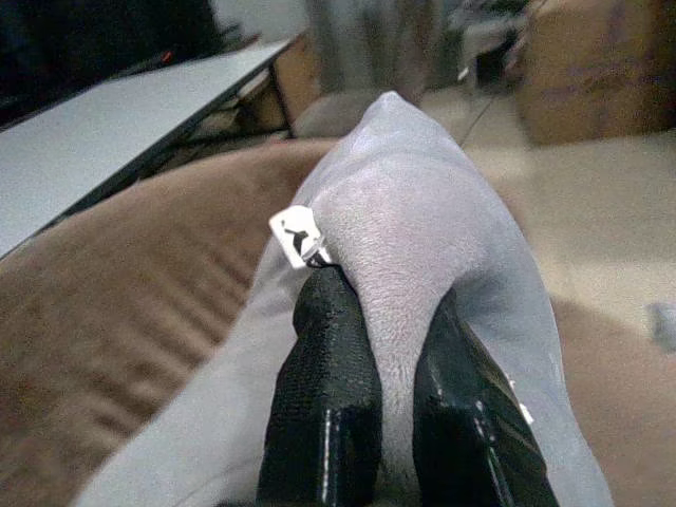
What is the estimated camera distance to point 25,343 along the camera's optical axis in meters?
0.37

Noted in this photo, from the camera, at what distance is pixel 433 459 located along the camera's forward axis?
0.194 ft

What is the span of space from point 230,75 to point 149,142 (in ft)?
1.24

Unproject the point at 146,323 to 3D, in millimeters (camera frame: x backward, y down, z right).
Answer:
(-425, 67, -188)

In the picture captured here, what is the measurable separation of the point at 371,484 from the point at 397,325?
0.88 inches

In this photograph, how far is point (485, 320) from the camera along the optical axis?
10.2cm

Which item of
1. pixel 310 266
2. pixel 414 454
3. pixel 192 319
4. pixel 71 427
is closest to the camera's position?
pixel 414 454

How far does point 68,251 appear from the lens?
441 millimetres

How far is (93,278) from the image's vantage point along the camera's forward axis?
1.399 ft

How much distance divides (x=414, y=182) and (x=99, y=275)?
42.7 centimetres

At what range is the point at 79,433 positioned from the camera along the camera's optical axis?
1.129 ft

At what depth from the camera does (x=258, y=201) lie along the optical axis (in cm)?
56.2

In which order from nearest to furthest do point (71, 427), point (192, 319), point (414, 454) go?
1. point (414, 454)
2. point (71, 427)
3. point (192, 319)

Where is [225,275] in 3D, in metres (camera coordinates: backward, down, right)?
(-0.501, 0.023, -0.130)

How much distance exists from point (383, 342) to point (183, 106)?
0.93 meters

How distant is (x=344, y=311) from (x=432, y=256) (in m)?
0.02

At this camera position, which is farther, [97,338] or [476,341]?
[97,338]

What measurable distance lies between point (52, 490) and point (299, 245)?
34.2 centimetres

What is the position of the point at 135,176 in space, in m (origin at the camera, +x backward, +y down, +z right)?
(-0.651, -0.117, -0.304)

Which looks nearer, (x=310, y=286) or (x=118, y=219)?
(x=310, y=286)

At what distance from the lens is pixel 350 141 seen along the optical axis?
0.15m

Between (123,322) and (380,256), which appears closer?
(380,256)

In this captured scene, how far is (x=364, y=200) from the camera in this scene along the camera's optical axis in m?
0.08
